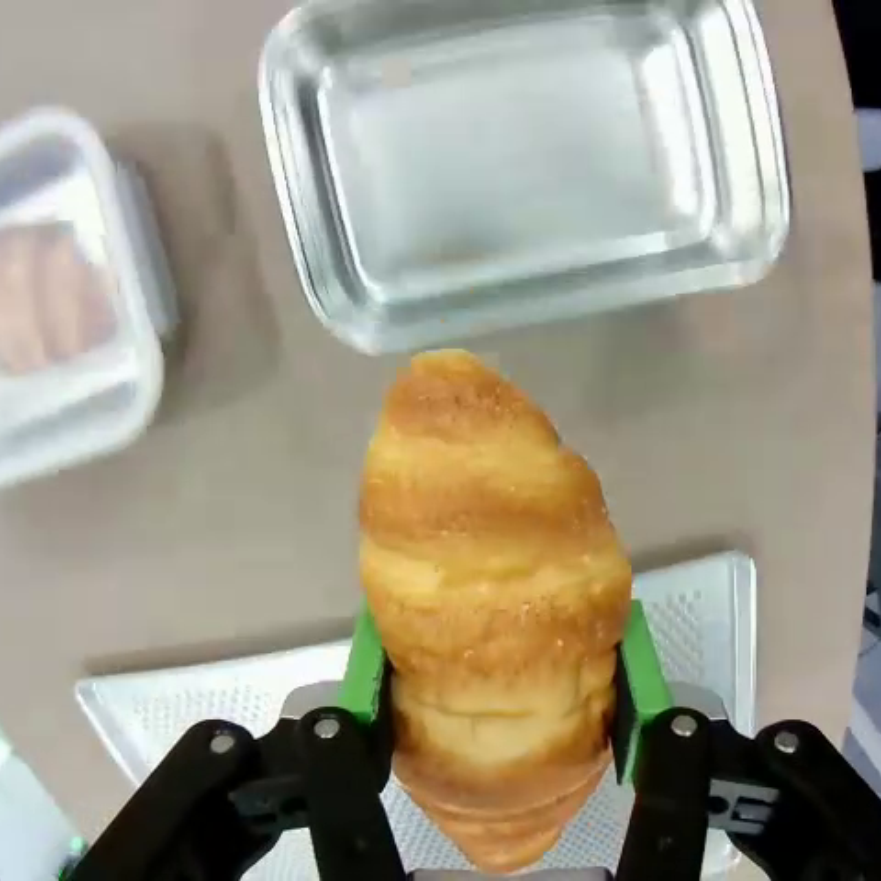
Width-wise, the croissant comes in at 47 millimetres.
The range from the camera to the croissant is 110 millimetres.
